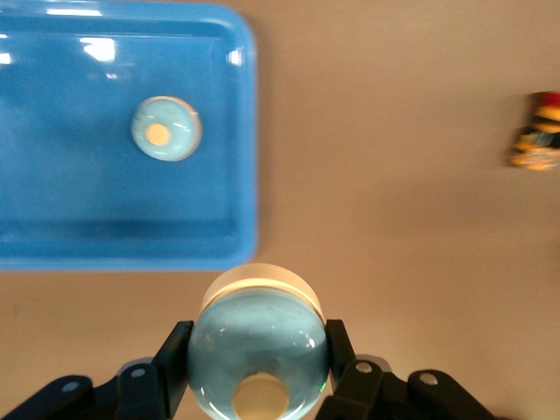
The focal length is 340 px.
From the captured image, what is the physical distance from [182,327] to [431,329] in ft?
1.39

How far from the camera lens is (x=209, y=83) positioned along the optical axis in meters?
0.34

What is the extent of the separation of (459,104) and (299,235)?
0.23 m

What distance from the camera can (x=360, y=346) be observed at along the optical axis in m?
0.47

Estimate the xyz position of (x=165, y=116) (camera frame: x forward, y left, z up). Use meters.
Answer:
(0.312, 0.108, 0.088)

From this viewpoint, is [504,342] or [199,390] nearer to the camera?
[199,390]

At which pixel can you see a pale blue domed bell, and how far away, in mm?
[257,351], 119 mm

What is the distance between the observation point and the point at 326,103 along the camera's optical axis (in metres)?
0.35

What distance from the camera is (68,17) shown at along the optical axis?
0.29 metres

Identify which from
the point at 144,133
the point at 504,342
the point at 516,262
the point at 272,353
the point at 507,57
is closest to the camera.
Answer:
the point at 272,353

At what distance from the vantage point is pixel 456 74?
34.3 cm

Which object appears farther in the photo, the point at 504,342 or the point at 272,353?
the point at 504,342

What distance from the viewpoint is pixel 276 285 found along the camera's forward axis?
0.452 feet

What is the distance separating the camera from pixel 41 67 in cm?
32.6

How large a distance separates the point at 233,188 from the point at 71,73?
194 mm

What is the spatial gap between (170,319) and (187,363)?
340 mm

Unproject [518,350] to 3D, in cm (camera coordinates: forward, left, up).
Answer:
(48.9, -34.5, -20.3)

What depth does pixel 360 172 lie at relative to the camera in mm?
379
